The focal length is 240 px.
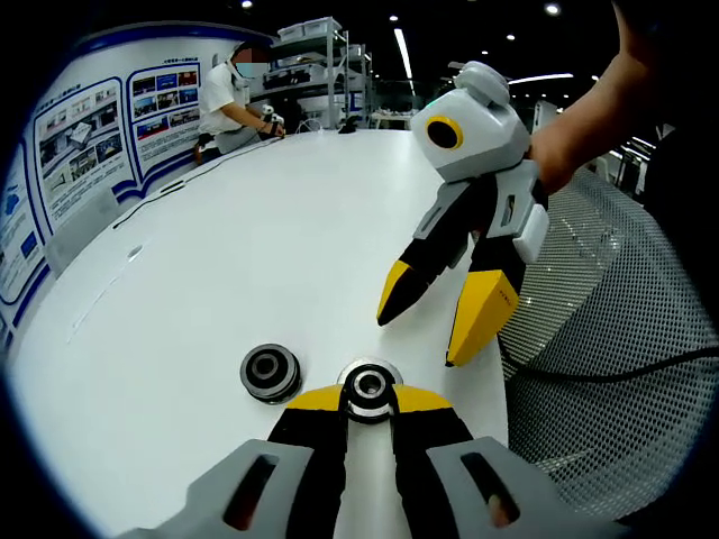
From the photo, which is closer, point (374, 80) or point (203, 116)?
point (203, 116)

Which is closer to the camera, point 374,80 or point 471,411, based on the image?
point 471,411

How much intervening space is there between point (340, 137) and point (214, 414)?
1.29 meters

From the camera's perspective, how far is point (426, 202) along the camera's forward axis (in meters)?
0.39

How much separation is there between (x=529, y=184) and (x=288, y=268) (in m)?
0.24

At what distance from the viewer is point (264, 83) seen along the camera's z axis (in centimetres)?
173.2

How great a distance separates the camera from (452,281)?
0.23 m

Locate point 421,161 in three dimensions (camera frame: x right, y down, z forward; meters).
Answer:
(0.169, -0.343, 0.641)

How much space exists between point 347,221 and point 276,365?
0.784ft

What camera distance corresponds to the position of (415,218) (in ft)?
1.12

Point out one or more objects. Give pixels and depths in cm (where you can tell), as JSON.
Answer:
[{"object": "mesh chair", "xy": [607, 367]}, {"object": "person", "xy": [230, 94], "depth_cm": 95.6}]

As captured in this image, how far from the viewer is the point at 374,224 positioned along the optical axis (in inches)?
12.87

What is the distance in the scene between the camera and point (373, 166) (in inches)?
22.91

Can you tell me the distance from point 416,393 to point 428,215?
0.14 meters

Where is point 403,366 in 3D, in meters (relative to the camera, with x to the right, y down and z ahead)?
(0.028, 0.067, 0.164)

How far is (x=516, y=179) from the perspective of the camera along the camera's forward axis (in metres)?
0.12

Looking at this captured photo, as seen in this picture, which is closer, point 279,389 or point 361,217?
point 279,389

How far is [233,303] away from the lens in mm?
213
